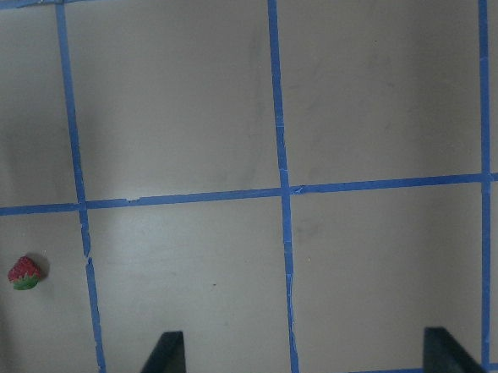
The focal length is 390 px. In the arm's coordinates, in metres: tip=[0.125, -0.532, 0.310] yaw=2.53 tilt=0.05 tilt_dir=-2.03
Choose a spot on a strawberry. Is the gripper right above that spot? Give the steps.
Strawberry: at (25, 274)
Spot straight below the gripper: (287, 232)
Gap right in the picture ≈ -0.305 m
Gap up in the picture ≈ -0.039 m
Picture right, in the arm's axes = (cos(yaw), sin(yaw)) = (cos(2.53), sin(2.53)) = (-0.819, 0.574)
Picture up, in the arm's axes = (-sin(yaw), cos(yaw)) = (-0.574, -0.819)
Move = gap right × picture right + gap up × picture up = -0.305 × (-0.819, 0.574) + (-0.039) × (-0.574, -0.819) = (0.272, -0.143) m
Goal = tip + move = (0.125, -0.532) + (0.272, -0.143) = (0.397, -0.675) m
Length of the move = √(0.272² + (-0.143)²) = 0.307 m
Lined up (within 0.02 m)? 0.307 ≥ 0.02, so no
